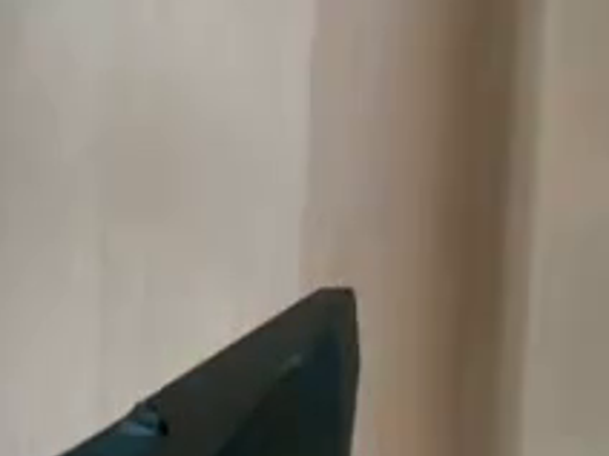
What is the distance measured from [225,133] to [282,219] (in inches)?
1.01

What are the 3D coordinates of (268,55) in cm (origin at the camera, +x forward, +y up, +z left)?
(22.9, 4.2, 0.8)

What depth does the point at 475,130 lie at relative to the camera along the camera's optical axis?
0.249 m

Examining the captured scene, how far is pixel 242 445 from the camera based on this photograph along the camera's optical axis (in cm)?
7.2

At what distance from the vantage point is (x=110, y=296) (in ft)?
0.747

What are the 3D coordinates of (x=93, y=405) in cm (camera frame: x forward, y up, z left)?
(23.0, -4.1, 4.7)

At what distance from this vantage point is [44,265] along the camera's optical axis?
222mm

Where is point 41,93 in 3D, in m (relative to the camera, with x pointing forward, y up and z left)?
(0.216, 0.030, 0.056)

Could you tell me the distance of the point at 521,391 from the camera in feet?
0.711

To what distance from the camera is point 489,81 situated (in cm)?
24.8

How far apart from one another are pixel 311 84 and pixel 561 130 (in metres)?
0.064

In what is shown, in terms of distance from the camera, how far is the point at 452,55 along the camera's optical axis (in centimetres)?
24.3

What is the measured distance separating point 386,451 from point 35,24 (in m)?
0.138

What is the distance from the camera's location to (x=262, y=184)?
23.4cm

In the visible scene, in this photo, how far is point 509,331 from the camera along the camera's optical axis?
0.219 metres
